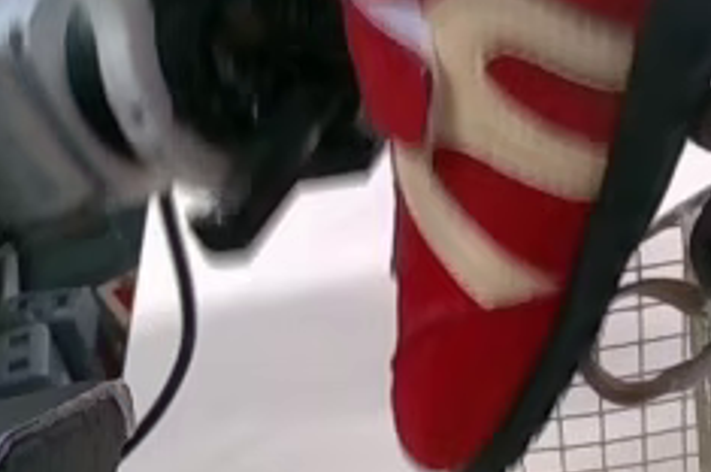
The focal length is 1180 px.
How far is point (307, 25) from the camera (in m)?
0.275
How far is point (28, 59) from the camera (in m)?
0.305
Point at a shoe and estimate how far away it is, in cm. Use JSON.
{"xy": [543, 22], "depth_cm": 18.7}
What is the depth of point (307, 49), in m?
0.279
